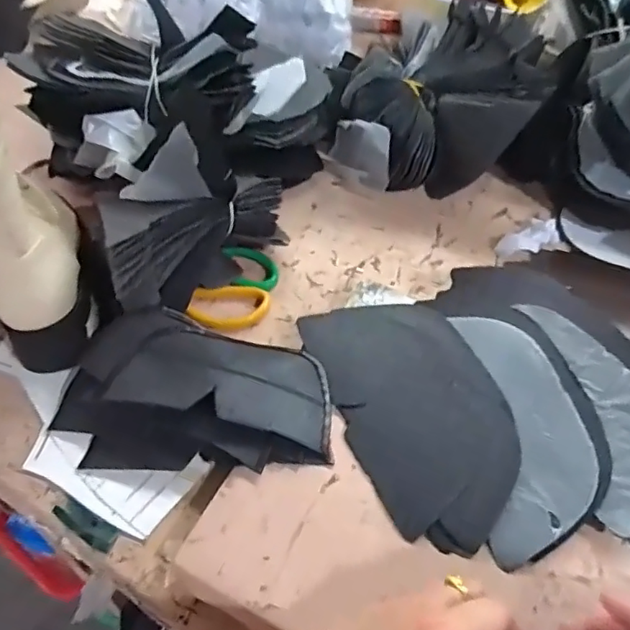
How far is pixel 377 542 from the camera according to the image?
389 mm

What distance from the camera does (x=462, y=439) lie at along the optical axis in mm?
423

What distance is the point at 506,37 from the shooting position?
60.6 cm

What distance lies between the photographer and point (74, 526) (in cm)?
40.9

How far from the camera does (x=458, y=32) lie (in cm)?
64.3

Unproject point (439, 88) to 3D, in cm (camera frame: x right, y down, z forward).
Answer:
(13.4, -24.3, 61.5)

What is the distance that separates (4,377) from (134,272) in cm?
15.1

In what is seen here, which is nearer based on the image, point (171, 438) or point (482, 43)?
point (171, 438)

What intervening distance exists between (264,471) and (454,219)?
1.179ft

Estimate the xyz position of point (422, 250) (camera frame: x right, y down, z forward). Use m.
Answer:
(0.113, -0.067, 0.601)

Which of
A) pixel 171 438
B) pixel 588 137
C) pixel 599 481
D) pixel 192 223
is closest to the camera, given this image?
pixel 599 481

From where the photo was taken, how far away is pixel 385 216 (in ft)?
2.083

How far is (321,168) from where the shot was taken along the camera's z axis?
688mm

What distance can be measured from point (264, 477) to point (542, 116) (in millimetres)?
483

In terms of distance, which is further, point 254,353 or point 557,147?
point 557,147

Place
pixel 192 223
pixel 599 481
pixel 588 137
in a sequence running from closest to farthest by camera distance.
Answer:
1. pixel 599 481
2. pixel 192 223
3. pixel 588 137

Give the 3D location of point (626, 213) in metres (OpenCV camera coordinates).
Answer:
(0.313, -0.102, 0.578)

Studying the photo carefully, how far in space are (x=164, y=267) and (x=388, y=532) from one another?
28.0 cm

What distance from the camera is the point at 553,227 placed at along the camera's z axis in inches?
23.38

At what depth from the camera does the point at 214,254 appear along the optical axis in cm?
54.1

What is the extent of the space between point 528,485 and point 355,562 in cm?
13.1

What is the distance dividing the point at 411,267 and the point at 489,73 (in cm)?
22.3

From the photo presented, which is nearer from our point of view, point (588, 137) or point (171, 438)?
point (171, 438)
